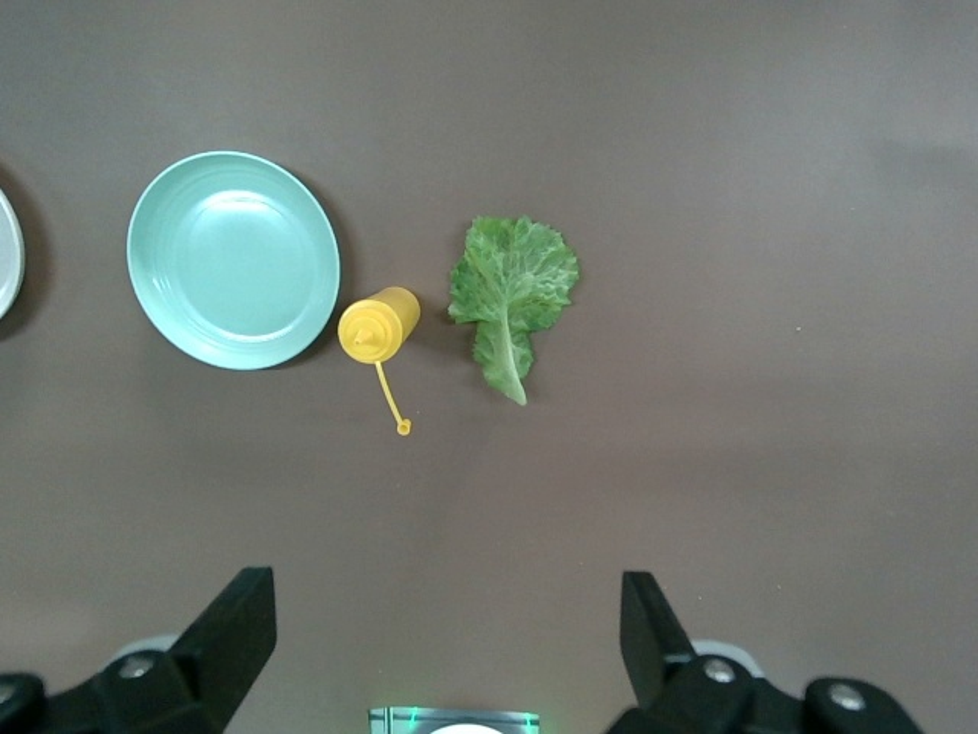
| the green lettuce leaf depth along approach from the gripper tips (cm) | 39.8 |
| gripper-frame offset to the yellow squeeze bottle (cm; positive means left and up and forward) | 6.9, 6.3, 27.1 |
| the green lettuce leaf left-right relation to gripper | right |
